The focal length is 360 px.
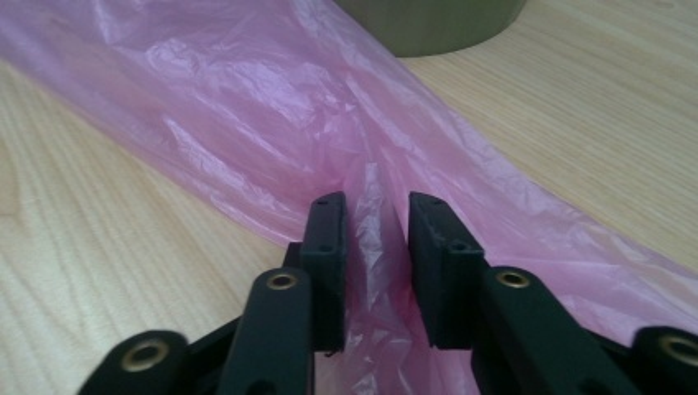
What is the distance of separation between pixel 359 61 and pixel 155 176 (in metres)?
0.091

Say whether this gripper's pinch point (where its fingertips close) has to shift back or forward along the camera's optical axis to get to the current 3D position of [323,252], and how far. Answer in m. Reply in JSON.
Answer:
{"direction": "back", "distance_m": 0.042}

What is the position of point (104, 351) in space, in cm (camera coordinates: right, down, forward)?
(-6.5, 4.1, 9.5)

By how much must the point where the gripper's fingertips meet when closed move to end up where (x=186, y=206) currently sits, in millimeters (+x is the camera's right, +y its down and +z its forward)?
(-62, -4, 5)

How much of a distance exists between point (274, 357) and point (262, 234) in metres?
0.052

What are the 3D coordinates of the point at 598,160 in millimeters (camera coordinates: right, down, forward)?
(94, -14, 133)

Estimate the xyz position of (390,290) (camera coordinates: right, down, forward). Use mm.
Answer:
(10, 22, 86)

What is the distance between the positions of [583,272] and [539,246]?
0.039 ft

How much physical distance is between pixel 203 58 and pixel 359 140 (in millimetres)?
79

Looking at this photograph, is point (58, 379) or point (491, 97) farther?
point (491, 97)

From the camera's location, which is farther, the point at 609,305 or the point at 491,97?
the point at 491,97

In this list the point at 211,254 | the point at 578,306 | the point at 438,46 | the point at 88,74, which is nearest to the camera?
the point at 578,306

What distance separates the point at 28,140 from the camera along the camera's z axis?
0.133m

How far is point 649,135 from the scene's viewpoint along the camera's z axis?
141 millimetres

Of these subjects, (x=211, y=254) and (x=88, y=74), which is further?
(x=88, y=74)

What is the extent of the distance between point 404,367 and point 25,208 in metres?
0.131

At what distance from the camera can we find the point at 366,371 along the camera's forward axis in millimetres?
77

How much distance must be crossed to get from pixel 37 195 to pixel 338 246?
0.116 metres

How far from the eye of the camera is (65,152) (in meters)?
0.131

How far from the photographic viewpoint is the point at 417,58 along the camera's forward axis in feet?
0.538

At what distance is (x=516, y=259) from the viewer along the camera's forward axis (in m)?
0.093

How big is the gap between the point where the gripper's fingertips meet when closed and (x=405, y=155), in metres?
0.022

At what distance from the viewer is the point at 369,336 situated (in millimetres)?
81

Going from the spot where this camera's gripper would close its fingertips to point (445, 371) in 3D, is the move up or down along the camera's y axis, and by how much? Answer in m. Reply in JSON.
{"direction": "down", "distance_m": 0.031}

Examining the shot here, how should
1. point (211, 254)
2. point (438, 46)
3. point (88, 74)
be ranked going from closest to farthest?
1. point (211, 254)
2. point (88, 74)
3. point (438, 46)

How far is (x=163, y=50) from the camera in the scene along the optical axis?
0.484 ft

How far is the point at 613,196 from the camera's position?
0.125 m
